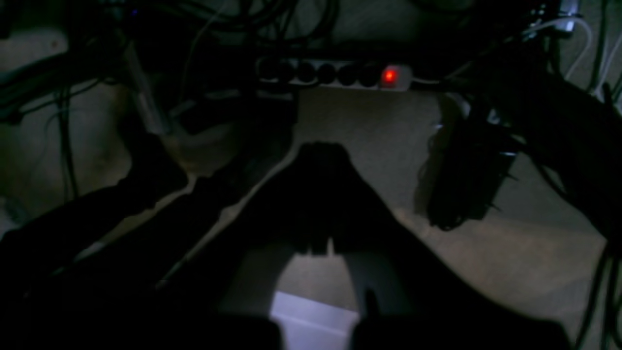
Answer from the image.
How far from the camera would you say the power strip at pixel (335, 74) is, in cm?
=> 53 cm.
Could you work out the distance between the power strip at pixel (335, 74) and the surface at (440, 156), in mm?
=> 331 mm.
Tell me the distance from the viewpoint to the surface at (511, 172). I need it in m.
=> 0.63 m.
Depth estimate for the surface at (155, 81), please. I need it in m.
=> 0.69 m.
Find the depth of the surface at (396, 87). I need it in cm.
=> 51 cm.
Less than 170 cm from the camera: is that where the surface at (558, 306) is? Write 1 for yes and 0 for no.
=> 1
